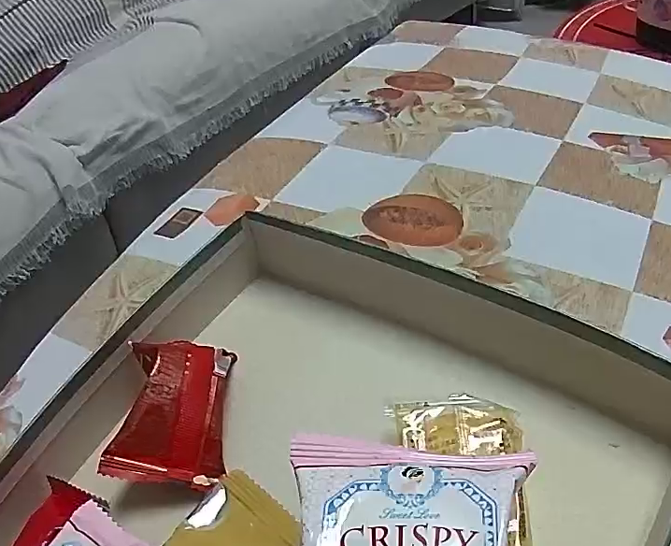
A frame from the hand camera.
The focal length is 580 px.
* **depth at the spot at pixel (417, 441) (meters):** 0.17
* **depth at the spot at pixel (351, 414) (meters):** 0.21
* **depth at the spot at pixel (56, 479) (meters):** 0.20
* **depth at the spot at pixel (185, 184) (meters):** 1.06
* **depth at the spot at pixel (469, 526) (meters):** 0.10
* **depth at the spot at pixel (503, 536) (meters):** 0.10
